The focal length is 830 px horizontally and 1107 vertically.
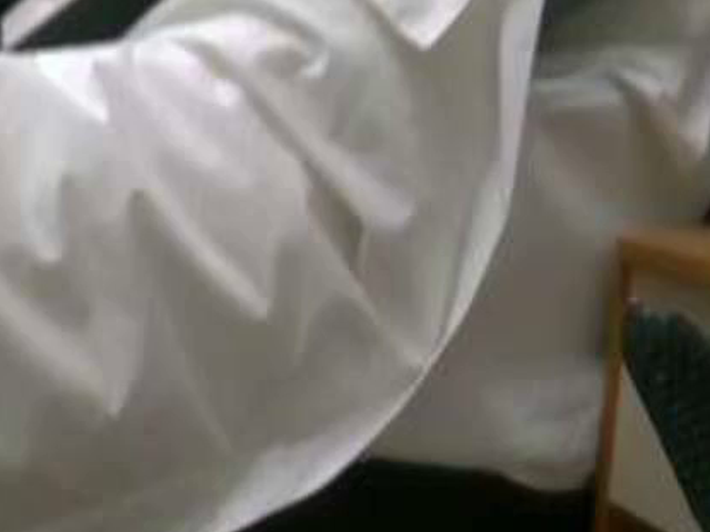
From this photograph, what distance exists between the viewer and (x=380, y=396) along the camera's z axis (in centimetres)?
34.0

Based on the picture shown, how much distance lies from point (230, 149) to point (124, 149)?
4.1 centimetres

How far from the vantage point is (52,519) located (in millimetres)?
256

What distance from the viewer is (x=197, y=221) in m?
0.28

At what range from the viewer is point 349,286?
1.053 ft

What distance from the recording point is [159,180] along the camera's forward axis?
272 mm

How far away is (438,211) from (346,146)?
0.169 ft

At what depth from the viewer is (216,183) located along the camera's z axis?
286 millimetres

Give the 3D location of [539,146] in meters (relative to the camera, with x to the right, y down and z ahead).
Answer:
(0.136, -0.068, 0.678)

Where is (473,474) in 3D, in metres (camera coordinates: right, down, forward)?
(0.084, 0.116, 0.642)

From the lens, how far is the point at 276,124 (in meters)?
0.31

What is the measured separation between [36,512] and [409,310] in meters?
0.16

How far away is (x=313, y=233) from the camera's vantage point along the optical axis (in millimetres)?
311

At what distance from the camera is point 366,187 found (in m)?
0.33

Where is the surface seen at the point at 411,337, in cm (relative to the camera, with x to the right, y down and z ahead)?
(2.1, 2.2, 34.5)
